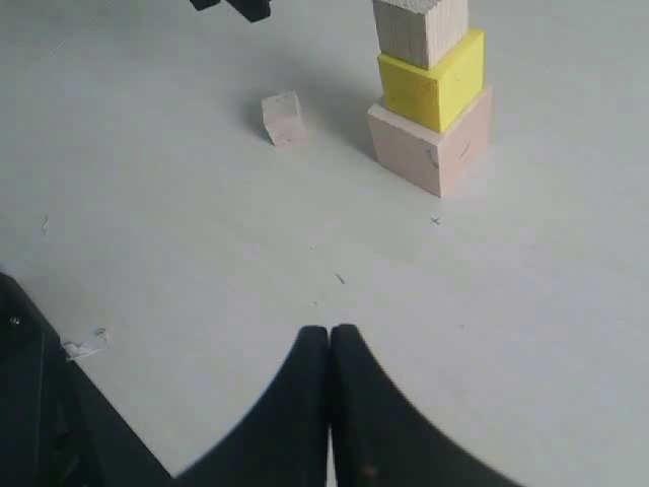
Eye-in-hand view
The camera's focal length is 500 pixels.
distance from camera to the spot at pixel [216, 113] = 0.64 metres
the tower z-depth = 0.39 metres
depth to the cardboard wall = can't see any cardboard wall
